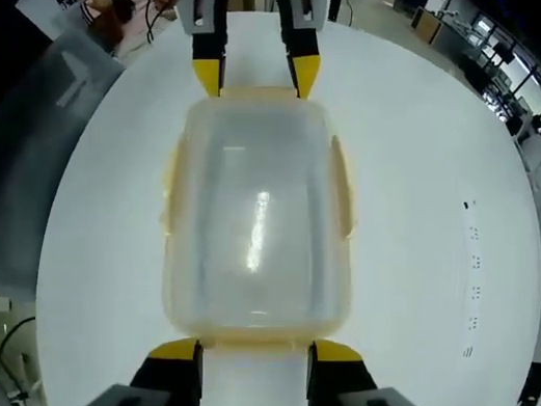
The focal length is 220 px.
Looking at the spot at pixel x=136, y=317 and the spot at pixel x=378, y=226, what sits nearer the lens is the spot at pixel x=136, y=317.
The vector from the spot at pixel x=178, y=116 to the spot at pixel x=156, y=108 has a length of 1.7 inches.
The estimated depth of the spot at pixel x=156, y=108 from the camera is 9.7 inches.
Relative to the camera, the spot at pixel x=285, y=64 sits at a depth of 11.5 inches.
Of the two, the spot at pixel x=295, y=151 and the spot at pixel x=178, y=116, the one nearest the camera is the spot at pixel x=295, y=151.
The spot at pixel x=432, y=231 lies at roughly 8.2 inches from the camera.
